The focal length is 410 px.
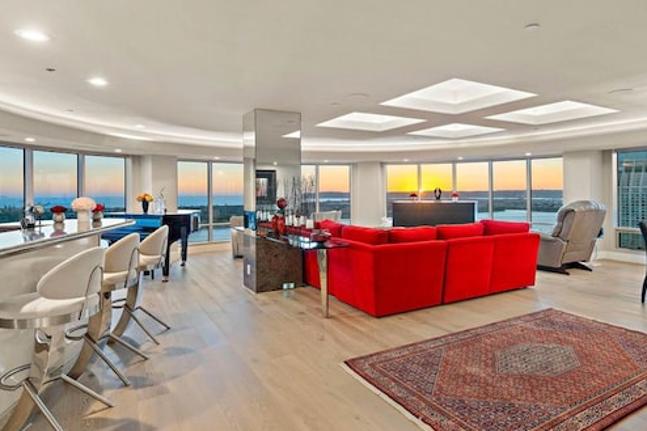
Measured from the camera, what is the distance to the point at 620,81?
420cm

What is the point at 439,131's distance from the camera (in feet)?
27.6

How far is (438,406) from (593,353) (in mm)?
1708

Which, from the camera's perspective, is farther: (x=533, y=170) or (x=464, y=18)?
(x=533, y=170)

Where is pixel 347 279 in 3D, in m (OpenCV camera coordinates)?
(0.30, 0.76, 4.89)

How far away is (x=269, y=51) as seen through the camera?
137 inches

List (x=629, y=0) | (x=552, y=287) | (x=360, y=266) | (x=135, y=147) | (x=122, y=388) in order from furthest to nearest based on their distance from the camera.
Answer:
(x=135, y=147) > (x=552, y=287) > (x=360, y=266) > (x=122, y=388) > (x=629, y=0)

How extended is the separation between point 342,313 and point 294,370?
148 cm

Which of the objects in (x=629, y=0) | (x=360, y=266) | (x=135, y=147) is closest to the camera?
(x=629, y=0)

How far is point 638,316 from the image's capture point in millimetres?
4270

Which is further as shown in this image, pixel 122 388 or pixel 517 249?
pixel 517 249

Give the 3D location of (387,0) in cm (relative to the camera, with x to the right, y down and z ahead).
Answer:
(41, -137, 253)

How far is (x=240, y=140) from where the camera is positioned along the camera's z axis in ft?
30.3

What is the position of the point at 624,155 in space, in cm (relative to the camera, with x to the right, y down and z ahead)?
(620, -124, 797)

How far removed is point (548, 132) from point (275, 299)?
20.6 ft

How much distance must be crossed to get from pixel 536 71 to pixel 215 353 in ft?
13.2

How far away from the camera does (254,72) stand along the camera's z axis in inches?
160

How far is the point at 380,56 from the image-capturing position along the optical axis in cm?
356

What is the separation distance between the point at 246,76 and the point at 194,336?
263 cm

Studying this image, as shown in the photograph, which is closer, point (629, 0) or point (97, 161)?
point (629, 0)

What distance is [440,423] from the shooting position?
7.95 feet

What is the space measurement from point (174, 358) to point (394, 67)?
3259 mm

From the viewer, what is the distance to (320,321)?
173 inches
